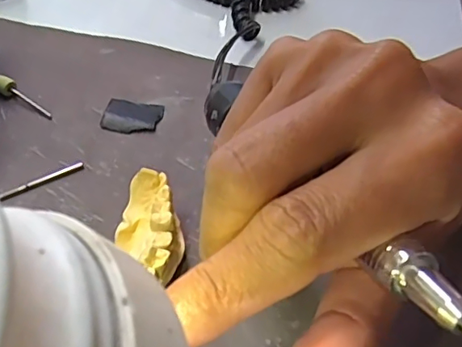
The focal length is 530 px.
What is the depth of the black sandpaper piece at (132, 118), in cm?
30.1
